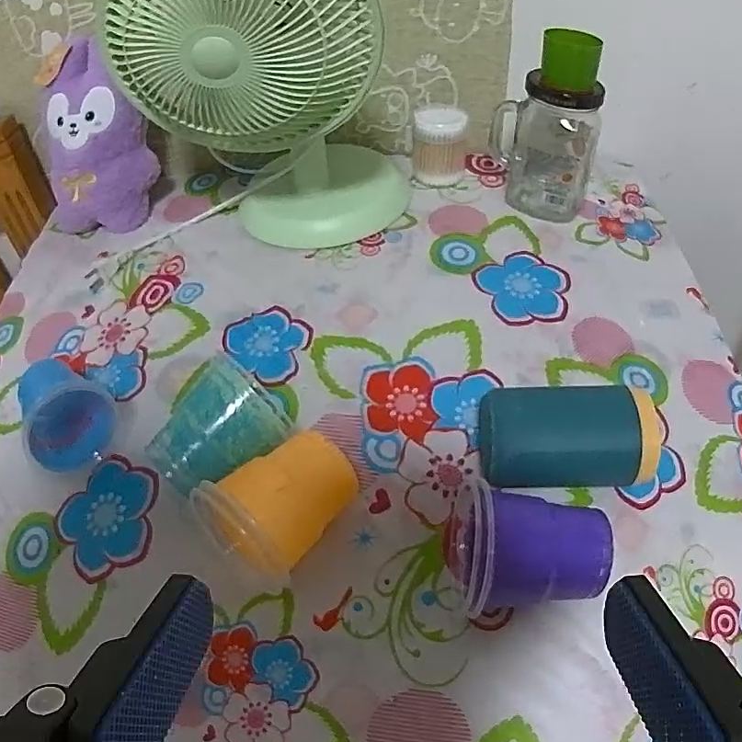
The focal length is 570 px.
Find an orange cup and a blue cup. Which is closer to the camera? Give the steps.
Orange cup: pixel (275, 506), depth ≈ 29.5 cm
Blue cup: pixel (66, 410), depth ≈ 36.2 cm
Depths: 29.5 < 36.2
Closer to the camera: orange cup
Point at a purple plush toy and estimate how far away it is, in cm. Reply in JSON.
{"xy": [101, 165], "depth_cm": 46.9}
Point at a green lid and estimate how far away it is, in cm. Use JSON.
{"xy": [572, 53], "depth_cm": 38.2}
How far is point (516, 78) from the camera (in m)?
0.522
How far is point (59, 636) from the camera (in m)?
0.310
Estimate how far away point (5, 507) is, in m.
0.360
